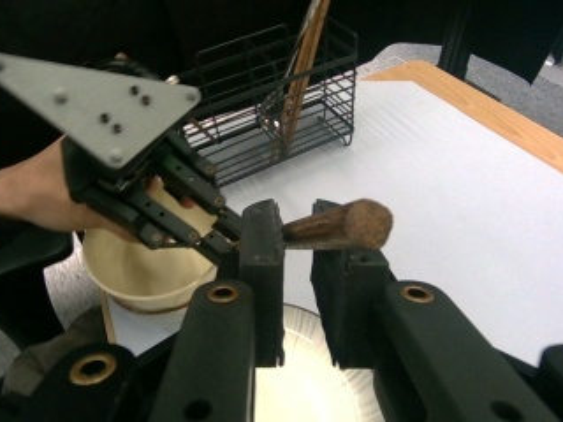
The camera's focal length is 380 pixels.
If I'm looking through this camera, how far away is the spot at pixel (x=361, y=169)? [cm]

About 47 cm

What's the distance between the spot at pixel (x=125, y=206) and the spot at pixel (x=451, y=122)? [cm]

About 45 cm

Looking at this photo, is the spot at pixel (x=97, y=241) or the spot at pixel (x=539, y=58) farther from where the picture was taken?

The spot at pixel (x=539, y=58)

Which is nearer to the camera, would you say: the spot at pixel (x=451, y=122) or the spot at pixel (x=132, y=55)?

The spot at pixel (x=451, y=122)

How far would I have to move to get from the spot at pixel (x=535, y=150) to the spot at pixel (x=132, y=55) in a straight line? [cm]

About 102 cm

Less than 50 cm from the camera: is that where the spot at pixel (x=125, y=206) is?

Yep

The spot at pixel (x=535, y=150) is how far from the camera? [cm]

About 50 cm

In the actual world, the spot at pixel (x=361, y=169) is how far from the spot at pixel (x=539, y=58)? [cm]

About 114 cm

